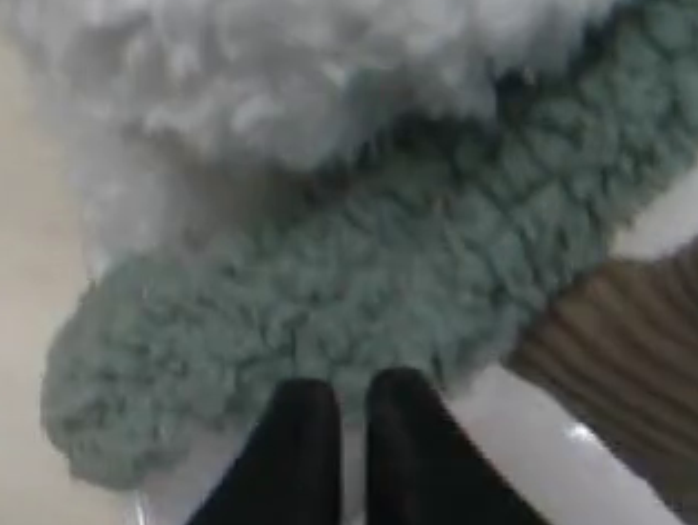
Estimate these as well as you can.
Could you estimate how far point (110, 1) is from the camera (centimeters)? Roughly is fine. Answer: 11 centimeters
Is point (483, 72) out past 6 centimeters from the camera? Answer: yes
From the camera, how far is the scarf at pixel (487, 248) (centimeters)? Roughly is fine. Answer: 13 centimeters
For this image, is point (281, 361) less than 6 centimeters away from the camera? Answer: no
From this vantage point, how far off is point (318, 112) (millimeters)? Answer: 117 millimeters
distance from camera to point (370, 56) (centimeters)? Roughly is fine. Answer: 11 centimeters
